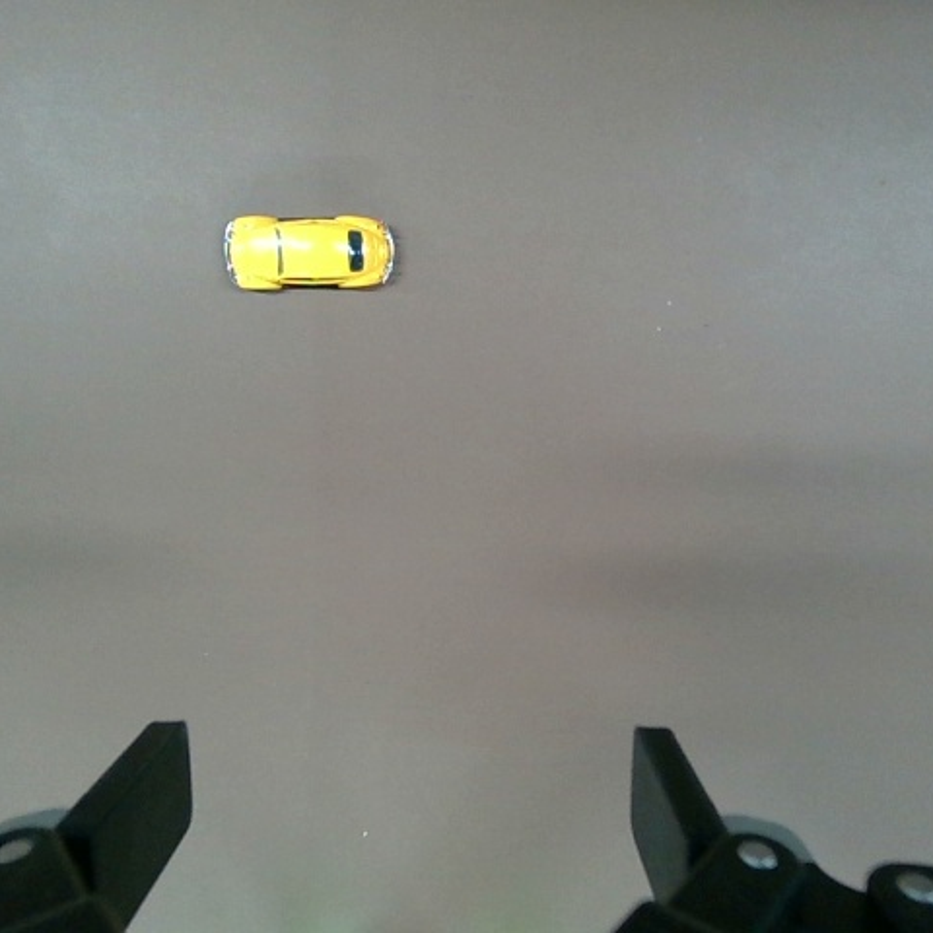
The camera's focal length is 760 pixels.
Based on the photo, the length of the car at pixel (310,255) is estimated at 11.3 cm.
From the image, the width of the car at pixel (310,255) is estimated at 4.3 cm.
